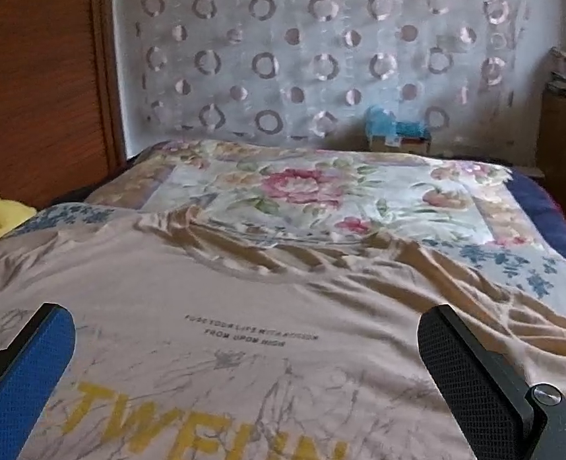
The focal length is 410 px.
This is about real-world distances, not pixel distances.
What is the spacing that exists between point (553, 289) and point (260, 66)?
199.7 centimetres

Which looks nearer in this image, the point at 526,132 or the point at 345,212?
the point at 345,212

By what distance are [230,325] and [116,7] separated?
2.35 metres

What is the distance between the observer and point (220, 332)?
1.015ft

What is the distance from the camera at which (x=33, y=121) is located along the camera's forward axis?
101.1 cm

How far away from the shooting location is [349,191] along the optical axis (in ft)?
4.04

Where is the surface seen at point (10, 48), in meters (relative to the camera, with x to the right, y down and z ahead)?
(-0.703, -0.466, 0.859)

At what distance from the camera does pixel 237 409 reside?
0.801ft

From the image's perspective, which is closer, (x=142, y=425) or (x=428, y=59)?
(x=142, y=425)

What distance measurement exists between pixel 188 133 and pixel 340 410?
2250mm

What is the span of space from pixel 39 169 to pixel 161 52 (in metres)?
1.33

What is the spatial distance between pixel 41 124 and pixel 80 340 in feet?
3.29

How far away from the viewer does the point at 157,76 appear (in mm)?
2199

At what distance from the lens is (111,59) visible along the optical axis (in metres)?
1.32

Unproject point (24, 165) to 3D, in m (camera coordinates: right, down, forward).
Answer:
(-0.711, -0.171, 1.006)

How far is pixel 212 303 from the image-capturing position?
0.34 meters

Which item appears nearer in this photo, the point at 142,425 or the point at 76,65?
the point at 142,425

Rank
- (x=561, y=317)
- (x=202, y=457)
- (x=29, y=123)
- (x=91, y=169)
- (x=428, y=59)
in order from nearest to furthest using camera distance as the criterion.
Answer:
(x=202, y=457), (x=561, y=317), (x=29, y=123), (x=91, y=169), (x=428, y=59)

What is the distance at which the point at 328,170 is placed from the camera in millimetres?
1391

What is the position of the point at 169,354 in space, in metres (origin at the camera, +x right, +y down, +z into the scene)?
(-0.079, 0.090, 0.285)

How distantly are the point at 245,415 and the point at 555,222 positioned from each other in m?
1.17

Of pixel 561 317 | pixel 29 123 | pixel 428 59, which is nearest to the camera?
pixel 561 317

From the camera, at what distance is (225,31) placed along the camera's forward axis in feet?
6.63
